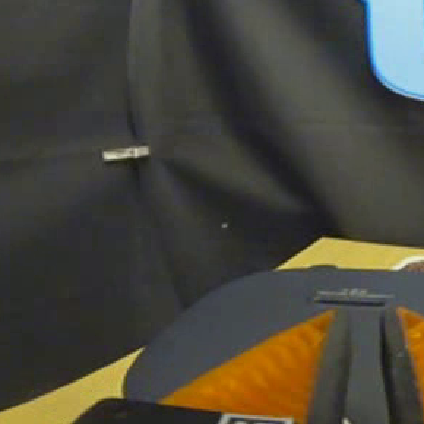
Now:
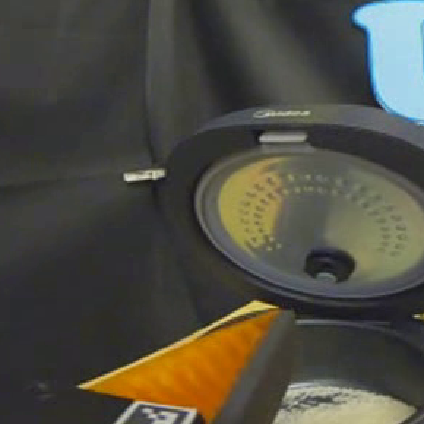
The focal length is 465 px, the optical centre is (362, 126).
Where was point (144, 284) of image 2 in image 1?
[123, 271]
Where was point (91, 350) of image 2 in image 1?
[72, 340]
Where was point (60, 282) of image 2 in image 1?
[36, 269]
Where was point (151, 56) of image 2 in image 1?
[135, 29]
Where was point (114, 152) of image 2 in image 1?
[94, 129]
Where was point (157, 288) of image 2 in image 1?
[137, 275]
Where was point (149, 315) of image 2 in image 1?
[130, 304]
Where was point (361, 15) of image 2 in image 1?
out of view
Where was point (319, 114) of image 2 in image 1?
moved
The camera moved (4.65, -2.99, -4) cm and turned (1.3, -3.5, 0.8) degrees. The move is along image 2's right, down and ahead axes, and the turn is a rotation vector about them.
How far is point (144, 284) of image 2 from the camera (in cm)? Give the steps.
Same point in image 1: (123, 271)
Lens distortion: too large to triangulate
Estimated depth ≈ 99.7 cm
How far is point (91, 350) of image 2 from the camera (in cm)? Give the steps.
Same point in image 1: (72, 340)
Lens distortion: too large to triangulate
Estimated depth ≈ 85.4 cm
